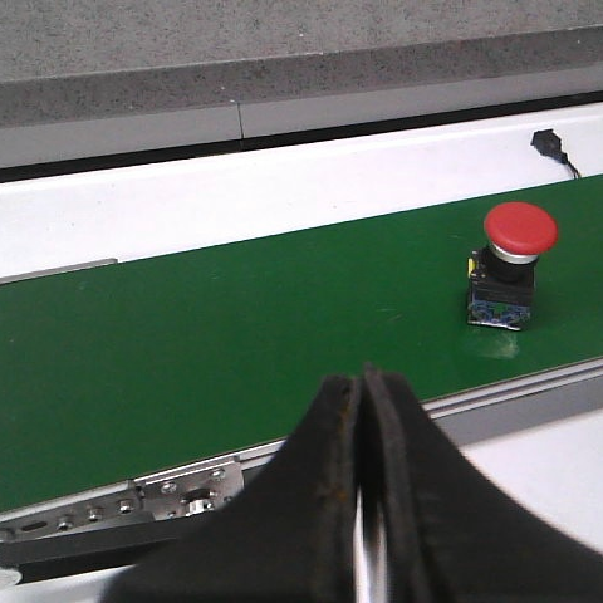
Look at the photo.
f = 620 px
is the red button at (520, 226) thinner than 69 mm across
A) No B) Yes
B)
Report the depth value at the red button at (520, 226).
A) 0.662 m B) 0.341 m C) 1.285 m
B)
